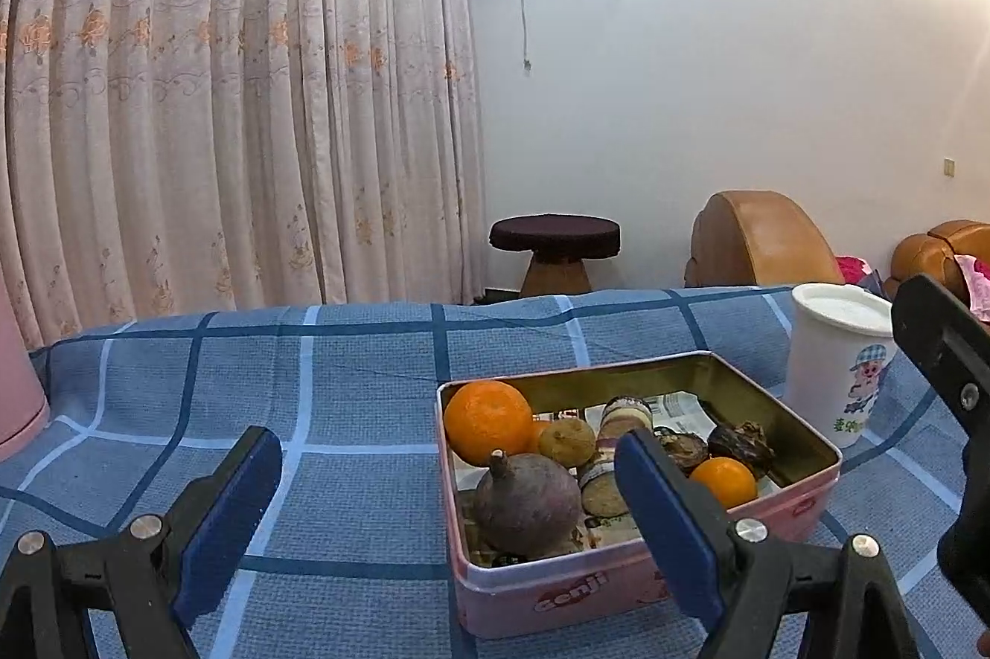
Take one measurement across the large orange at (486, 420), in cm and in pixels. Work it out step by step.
Physical span: about 4.4 cm
Edge pixels: (447, 434), (529, 406)
Span in pixels = sqrt((529 - 447)^2 + (434 - 406)^2) = 87 px
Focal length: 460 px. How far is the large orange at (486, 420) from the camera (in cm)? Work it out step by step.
Distance from the camera = focal length * physical span / span in pixels = 460 * 4.4 / 87 = 23.3 cm
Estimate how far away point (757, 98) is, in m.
1.745
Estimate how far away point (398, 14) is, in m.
1.756
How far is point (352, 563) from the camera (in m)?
0.197
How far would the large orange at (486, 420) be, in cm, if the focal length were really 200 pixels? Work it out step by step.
Distance from the camera = focal length * physical span / span in pixels = 200 * 4.4 / 87 = 10.1 cm
